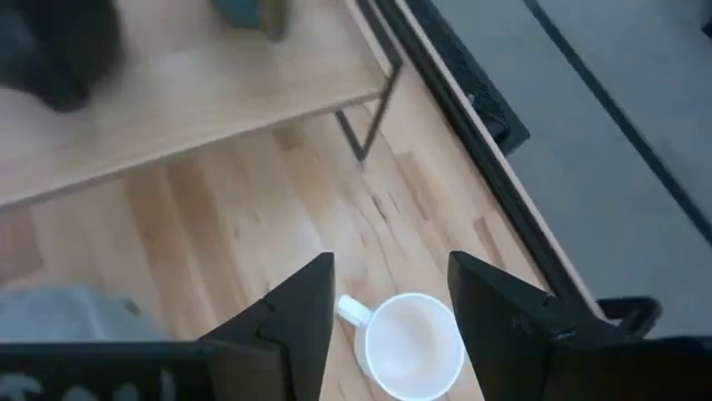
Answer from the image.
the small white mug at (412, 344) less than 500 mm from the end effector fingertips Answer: yes
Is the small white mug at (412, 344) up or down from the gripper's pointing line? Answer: down
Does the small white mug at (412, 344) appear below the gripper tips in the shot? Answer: yes
